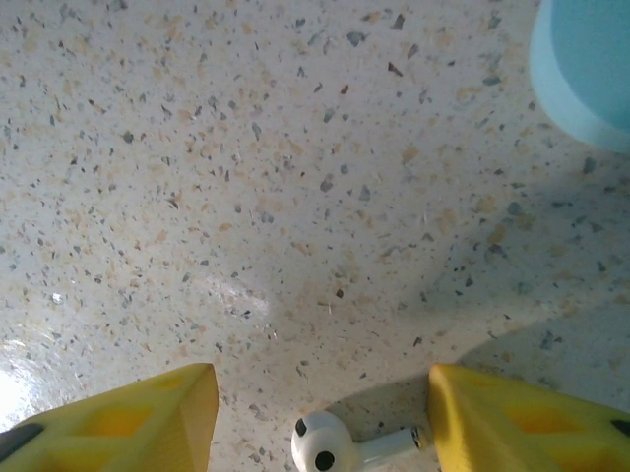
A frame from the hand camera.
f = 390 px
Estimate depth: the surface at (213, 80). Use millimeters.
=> 102 mm.
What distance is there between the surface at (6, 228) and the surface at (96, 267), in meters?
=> 0.042 m.
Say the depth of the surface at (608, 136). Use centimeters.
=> 6.1 cm.
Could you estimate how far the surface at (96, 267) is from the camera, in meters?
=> 0.123 m.
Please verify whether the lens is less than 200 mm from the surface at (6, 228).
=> Yes.
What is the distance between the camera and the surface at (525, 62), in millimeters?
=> 79 mm.
